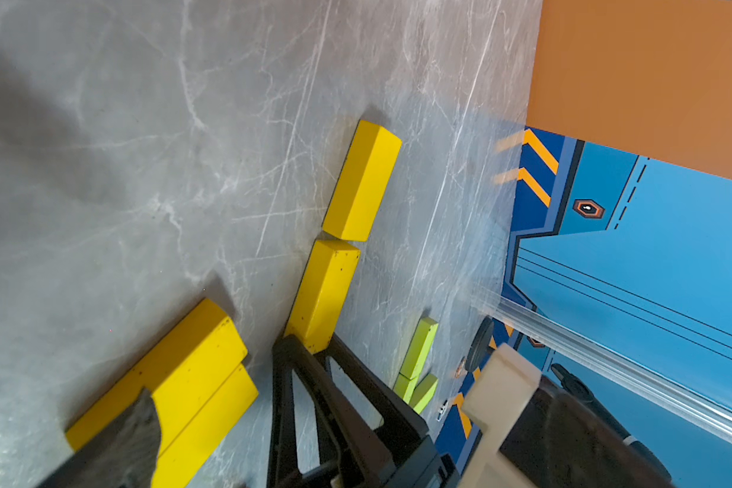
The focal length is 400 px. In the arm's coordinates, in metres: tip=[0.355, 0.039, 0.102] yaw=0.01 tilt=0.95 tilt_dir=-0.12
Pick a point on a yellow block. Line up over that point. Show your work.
Yellow block: at (371, 159)
Going straight down, the gripper lands at: (153, 263)
Offset right in the picture ~ 0.113 m
Offset up in the picture ~ -0.007 m (measured in the arm's xy plane; from this camera angle, the point appears above the landing spot)
Picture right, in the arm's axes = (cos(yaw), sin(yaw)) = (cos(0.01), sin(0.01)) = (1.000, 0.010)
Picture up, in the arm's axes = (-sin(yaw), cos(yaw)) = (-0.010, 1.000)
Move = offset right * picture right + offset up * picture up = 0.113 * (1.000, 0.010) + (-0.007) * (-0.010, 1.000) = (0.113, -0.006) m
Goal = tip + move = (0.355, 0.039) + (0.113, -0.006) = (0.468, 0.033) m
Length of the move = sqrt(0.113**2 + (-0.006)**2) = 0.113 m
Lined up before moving (within 0.02 m)? 0.113 >= 0.02, so no
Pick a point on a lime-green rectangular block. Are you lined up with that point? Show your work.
Lime-green rectangular block: at (426, 327)
Going straight down, the gripper lands at: (153, 263)
Offset right in the picture ~ 0.236 m
Offset up in the picture ~ -0.258 m
Picture right, in the arm's axes = (cos(yaw), sin(yaw)) = (cos(0.01), sin(0.01)) = (1.000, 0.010)
Picture up, in the arm's axes = (-sin(yaw), cos(yaw)) = (-0.010, 1.000)
Move = offset right * picture right + offset up * picture up = 0.236 * (1.000, 0.010) + (-0.258) * (-0.010, 1.000) = (0.239, -0.256) m
Goal = tip + move = (0.355, 0.039) + (0.239, -0.256) = (0.594, -0.217) m
Length of the move = sqrt(0.239**2 + (-0.256)**2) = 0.350 m
Lined up (within 0.02 m)? 0.350 >= 0.02, so no
